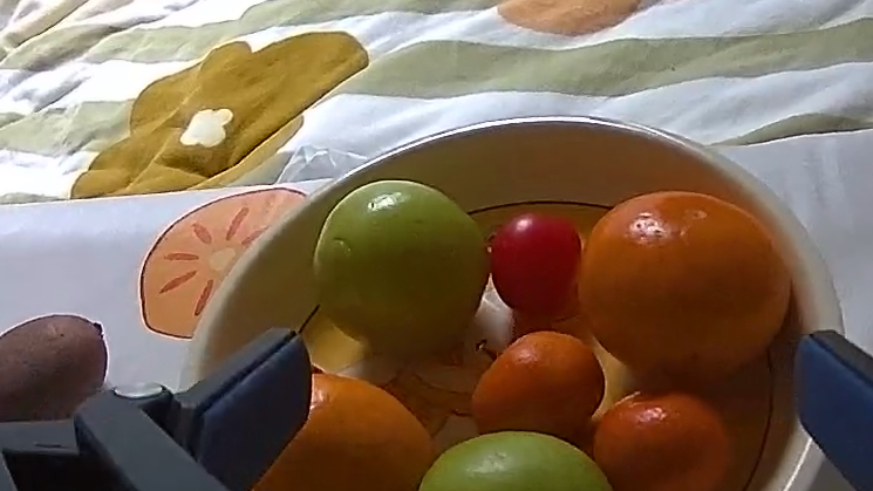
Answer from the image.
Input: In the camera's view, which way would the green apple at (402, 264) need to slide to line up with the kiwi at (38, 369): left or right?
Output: Left
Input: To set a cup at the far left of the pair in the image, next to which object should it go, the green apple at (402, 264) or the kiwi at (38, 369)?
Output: The kiwi
